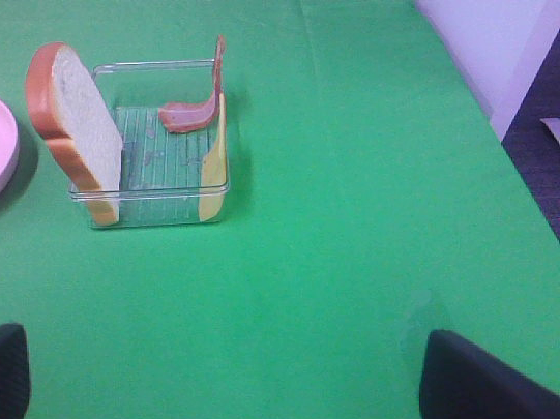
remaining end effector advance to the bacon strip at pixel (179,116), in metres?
0.448 m.

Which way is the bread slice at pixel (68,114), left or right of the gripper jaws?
Left.

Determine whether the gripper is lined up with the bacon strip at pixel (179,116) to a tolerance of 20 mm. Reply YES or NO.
NO.

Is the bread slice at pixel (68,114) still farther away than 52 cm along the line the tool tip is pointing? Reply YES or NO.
NO.

